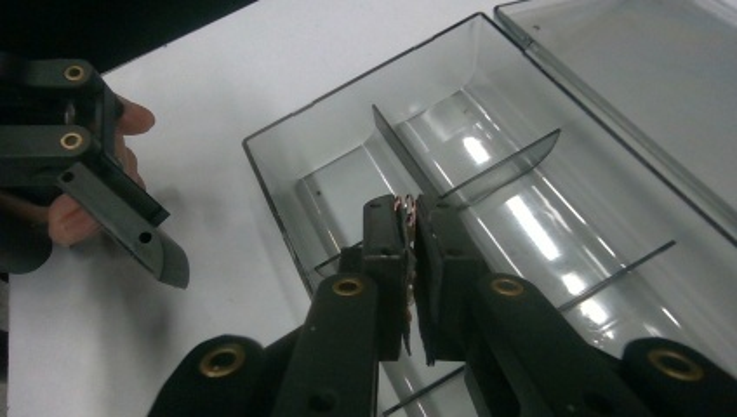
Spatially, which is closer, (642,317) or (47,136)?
(47,136)

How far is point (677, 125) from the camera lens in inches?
6.78

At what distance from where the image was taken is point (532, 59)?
154 mm

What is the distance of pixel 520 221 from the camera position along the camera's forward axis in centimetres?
16.7

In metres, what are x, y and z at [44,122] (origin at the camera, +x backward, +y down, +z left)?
(-0.112, -0.026, 0.096)

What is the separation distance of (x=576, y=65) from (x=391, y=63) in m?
0.105

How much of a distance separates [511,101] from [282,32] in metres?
0.157

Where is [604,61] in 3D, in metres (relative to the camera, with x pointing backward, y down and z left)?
(-0.193, -0.076, -0.123)

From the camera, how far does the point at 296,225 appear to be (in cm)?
18.9

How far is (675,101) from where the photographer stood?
177mm

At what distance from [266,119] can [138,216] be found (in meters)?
0.134

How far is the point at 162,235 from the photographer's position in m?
0.101

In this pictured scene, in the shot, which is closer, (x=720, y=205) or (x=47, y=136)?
(x=47, y=136)

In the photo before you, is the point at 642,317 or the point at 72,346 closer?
the point at 642,317

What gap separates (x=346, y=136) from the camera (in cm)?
18.8

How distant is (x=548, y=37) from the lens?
0.206m

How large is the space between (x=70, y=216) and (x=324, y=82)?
14.6 cm
